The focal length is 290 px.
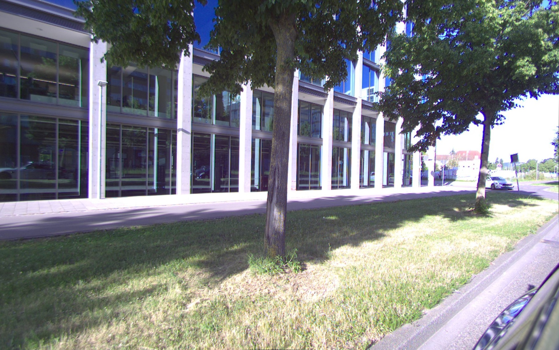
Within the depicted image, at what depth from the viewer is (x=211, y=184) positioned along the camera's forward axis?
17.4 metres

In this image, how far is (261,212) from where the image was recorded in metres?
9.83

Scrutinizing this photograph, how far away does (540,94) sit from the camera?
11745 millimetres

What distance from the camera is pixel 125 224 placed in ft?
24.1

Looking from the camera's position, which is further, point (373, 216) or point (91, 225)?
point (373, 216)

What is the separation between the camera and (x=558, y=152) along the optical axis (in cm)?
3702

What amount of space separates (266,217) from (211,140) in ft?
32.4

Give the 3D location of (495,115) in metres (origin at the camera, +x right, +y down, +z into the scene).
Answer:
(9.90, -2.45, 13.00)

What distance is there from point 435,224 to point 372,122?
25469mm

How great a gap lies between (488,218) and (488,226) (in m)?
2.15

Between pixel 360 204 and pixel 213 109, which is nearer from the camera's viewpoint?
pixel 360 204

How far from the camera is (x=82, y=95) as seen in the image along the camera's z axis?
47.5ft

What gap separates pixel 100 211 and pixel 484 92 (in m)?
14.7

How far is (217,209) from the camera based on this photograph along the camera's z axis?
402 inches

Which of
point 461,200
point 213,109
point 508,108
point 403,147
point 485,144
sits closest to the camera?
point 485,144

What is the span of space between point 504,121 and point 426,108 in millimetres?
2699

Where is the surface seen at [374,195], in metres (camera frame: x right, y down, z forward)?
(6.05, 1.40, 17.72)

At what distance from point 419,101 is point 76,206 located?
13222 millimetres

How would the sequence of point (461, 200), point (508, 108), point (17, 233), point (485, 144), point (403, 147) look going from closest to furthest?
point (17, 233), point (485, 144), point (508, 108), point (461, 200), point (403, 147)

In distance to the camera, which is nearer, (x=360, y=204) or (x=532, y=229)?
(x=532, y=229)

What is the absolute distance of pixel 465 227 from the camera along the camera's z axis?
24.2 ft

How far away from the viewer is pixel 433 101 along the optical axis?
455 inches

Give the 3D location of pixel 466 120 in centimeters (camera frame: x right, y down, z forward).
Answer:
(852, -220, 1292)
